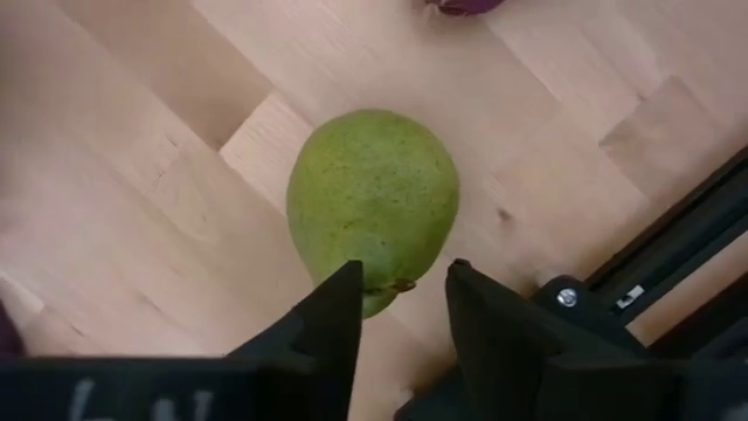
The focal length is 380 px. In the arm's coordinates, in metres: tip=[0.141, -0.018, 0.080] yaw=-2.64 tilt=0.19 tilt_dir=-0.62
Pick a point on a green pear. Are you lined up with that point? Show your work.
Green pear: pixel (373, 205)
Going straight down, the gripper lands at: (409, 267)
Gap right in the image ≈ -0.012 m
Gap up in the image ≈ 0.018 m
Image right, in the arm's axes = (cos(yaw), sin(yaw)) = (cos(-2.64), sin(-2.64)) = (-0.877, -0.481)
Image up, in the arm's axes = (-sin(yaw), cos(yaw)) = (0.481, -0.877)
Move = gap right * image right + gap up * image up = -0.012 * (-0.877, -0.481) + 0.018 * (0.481, -0.877) = (0.019, -0.010) m
Goal = tip + move = (0.141, -0.018) + (0.019, -0.010) = (0.160, -0.028) m
Length of the move = sqrt(0.019^2 + (-0.010)^2) = 0.021 m
Lined up (within 0.02 m)? 0.021 >= 0.02, so no
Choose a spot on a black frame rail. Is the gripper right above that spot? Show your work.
Black frame rail: pixel (655, 244)
Going straight down, the gripper lands at: (409, 267)
Gap right in the image ≈ 0.120 m
Gap up in the image ≈ -0.012 m (measured parallel to the ground, though from here the point appears above the landing spot)
Image right, in the arm's axes = (cos(yaw), sin(yaw)) = (cos(-2.64), sin(-2.64)) = (-0.877, -0.481)
Image up, in the arm's axes = (-sin(yaw), cos(yaw)) = (0.481, -0.877)
Move = gap right * image right + gap up * image up = 0.120 * (-0.877, -0.481) + (-0.012) * (0.481, -0.877) = (-0.111, -0.047) m
Goal = tip + move = (0.141, -0.018) + (-0.111, -0.047) = (0.030, -0.065) m
Length of the move = sqrt((-0.111)^2 + (-0.047)^2) = 0.121 m
Lined up (within 0.02 m)? 0.121 >= 0.02, so no
